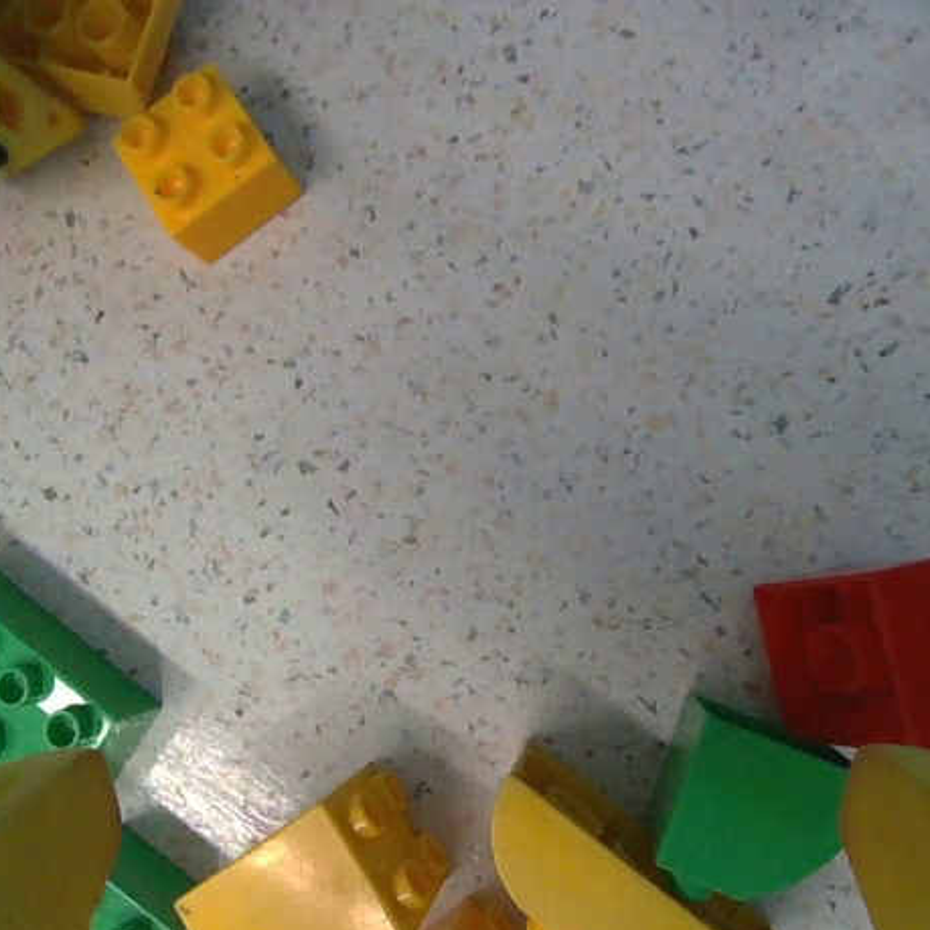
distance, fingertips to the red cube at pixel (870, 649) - 8 centimetres
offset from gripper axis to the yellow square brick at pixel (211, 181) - Left by 6 centimetres / up by 6 centimetres
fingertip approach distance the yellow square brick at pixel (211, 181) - 13 centimetres
